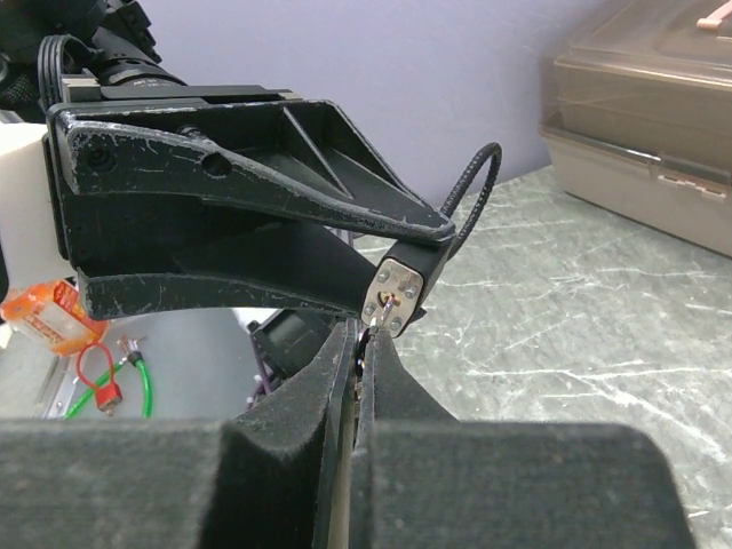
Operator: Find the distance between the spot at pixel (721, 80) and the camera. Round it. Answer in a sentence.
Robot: The spot at pixel (721, 80) sits 42 centimetres from the camera.
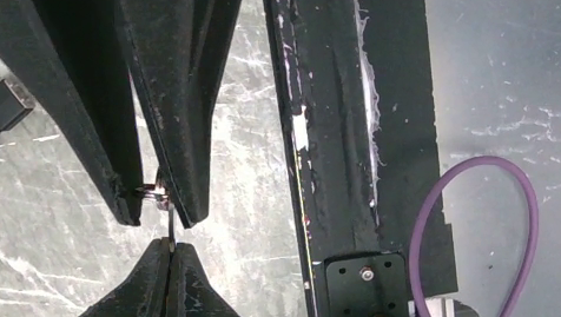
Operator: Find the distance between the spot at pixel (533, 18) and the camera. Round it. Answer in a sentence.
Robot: The spot at pixel (533, 18) sits 45 centimetres from the camera.
